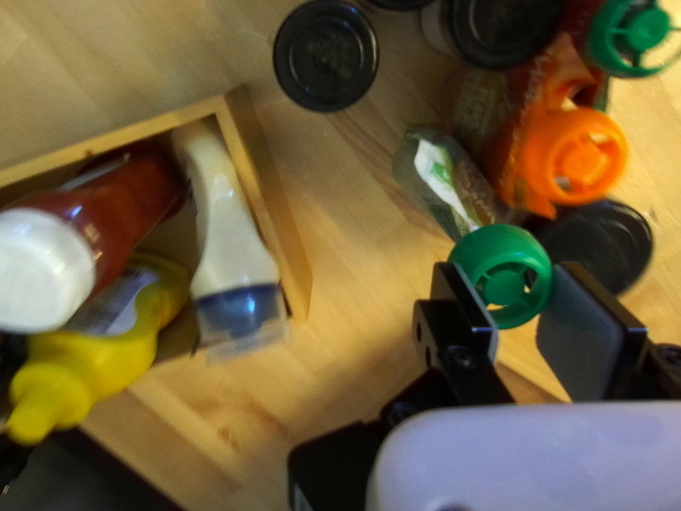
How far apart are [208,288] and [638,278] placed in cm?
20.7

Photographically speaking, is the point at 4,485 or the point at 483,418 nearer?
the point at 483,418

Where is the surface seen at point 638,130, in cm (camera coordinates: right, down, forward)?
(18.5, -7.8, 32.7)

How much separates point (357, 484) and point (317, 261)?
277 mm

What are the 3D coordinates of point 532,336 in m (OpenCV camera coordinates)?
(0.145, 0.062, 0.387)

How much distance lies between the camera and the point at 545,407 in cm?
8.4

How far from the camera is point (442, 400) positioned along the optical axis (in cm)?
11.0

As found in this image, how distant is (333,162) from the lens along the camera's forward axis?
0.335m

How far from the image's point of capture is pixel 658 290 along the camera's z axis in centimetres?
37.6

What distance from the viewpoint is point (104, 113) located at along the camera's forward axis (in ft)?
1.049

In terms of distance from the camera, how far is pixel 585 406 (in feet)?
0.275

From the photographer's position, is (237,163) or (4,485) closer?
(237,163)

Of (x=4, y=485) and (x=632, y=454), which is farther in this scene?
(x=4, y=485)

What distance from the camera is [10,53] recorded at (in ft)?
0.995

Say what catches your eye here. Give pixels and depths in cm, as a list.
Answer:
- green-capped pouch (507, 247): 15.5 cm

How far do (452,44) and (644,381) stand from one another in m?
0.155

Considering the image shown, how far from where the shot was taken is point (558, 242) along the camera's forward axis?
0.224 metres

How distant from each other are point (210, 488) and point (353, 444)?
43.5 cm
